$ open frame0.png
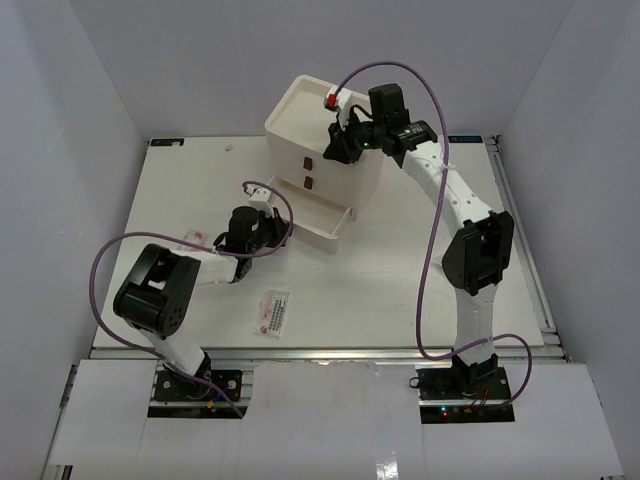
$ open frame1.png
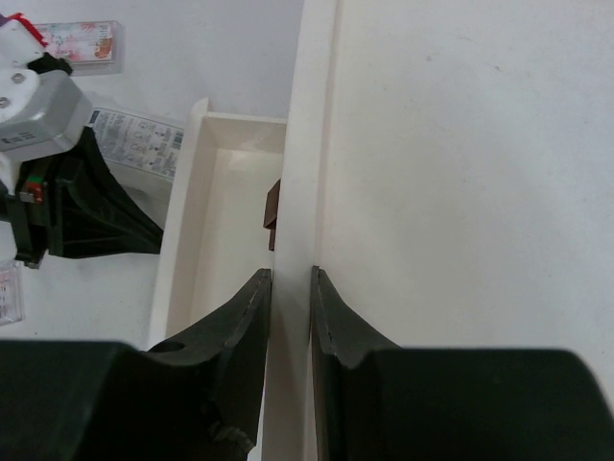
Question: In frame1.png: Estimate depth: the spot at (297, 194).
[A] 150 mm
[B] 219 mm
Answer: A

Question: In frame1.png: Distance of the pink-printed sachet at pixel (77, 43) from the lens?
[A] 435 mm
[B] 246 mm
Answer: A

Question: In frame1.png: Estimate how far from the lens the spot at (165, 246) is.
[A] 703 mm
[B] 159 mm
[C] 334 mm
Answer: C

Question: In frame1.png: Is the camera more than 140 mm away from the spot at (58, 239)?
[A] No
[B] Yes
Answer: B

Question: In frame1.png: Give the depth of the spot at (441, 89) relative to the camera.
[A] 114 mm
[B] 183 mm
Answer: B

